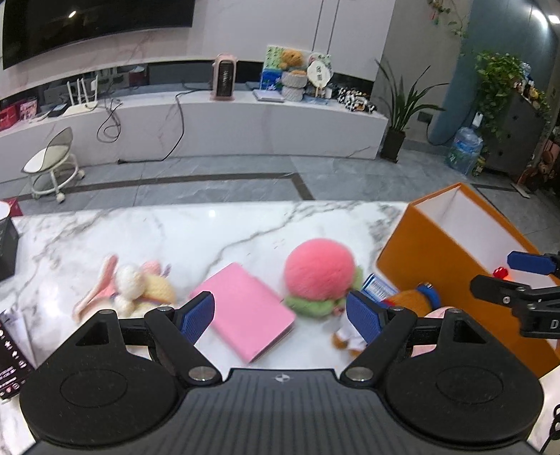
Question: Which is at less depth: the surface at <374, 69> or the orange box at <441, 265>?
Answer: the orange box at <441, 265>

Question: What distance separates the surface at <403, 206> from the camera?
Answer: 20.6 inches

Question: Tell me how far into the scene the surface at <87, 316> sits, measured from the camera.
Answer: 7.7 inches

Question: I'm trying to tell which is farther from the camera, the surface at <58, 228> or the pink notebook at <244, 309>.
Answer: the surface at <58, 228>

